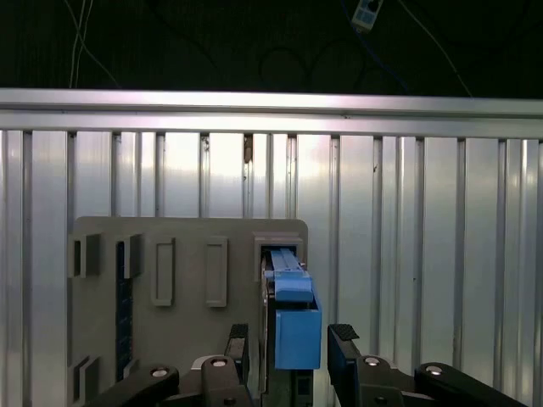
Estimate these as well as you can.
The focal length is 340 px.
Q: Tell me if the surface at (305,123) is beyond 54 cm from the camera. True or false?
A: False.
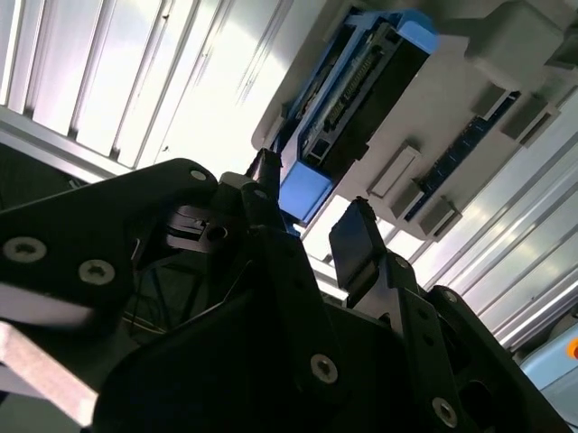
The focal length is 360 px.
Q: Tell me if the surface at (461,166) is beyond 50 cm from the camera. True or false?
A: False.
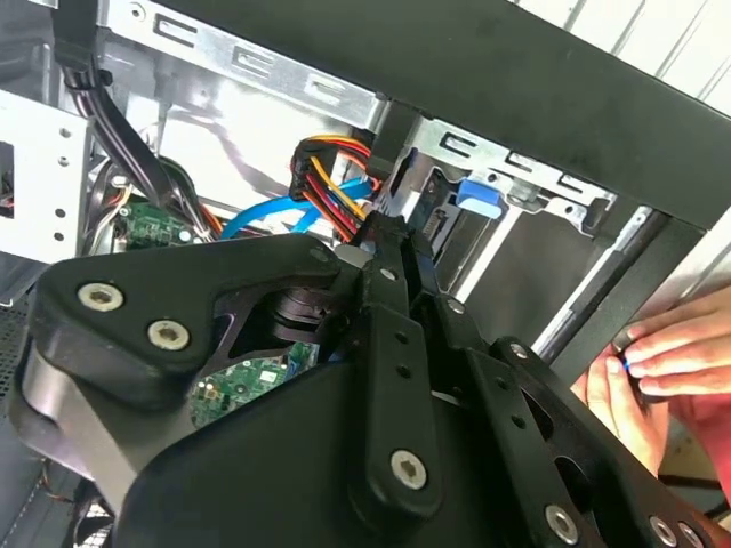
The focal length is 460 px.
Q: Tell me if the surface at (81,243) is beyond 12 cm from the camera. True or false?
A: True.
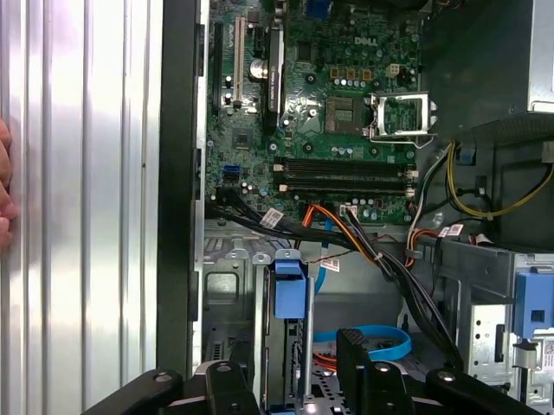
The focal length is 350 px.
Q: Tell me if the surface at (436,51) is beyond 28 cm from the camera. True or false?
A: True.
